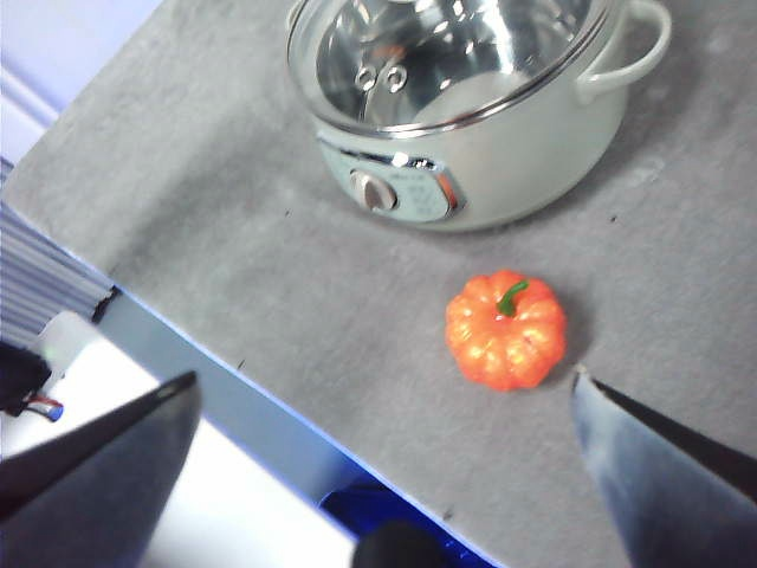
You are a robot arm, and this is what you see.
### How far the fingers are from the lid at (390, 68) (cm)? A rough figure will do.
~42 centimetres

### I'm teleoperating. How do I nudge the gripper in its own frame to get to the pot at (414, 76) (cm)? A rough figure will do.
Right 3 centimetres, up 7 centimetres, forward 42 centimetres

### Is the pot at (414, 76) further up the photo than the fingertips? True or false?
True

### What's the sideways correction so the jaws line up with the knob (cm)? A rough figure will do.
Left 1 centimetre

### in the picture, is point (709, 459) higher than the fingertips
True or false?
False

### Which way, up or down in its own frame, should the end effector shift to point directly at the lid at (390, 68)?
Up

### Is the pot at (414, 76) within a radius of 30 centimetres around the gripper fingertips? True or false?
False

